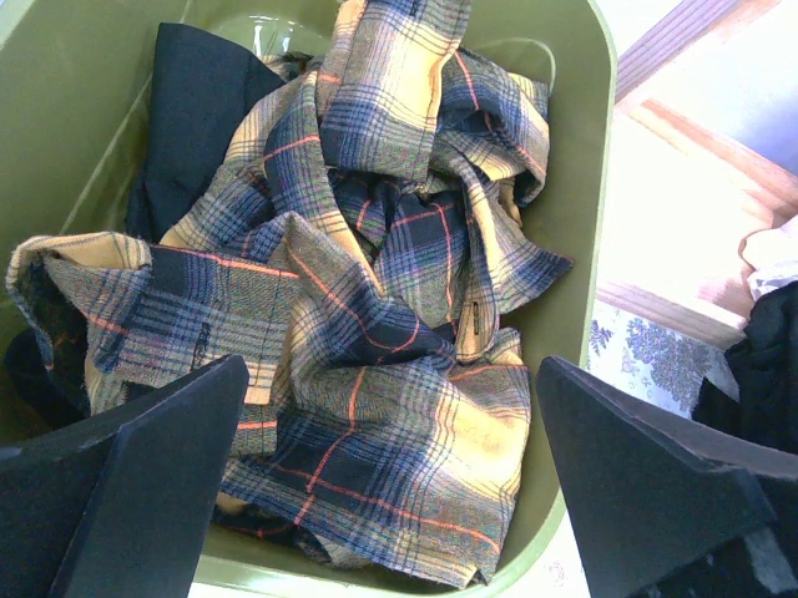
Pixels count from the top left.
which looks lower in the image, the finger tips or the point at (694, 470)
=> The point at (694, 470) is lower in the image.
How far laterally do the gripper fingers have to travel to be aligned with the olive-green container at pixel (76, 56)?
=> Roughly 14.2 cm left for the olive-green container at pixel (76, 56).
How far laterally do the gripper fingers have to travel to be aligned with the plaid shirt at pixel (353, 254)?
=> Roughly 1.8 cm left for the plaid shirt at pixel (353, 254).
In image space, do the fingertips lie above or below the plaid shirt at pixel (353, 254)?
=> In the shot, the fingertips are below the plaid shirt at pixel (353, 254).
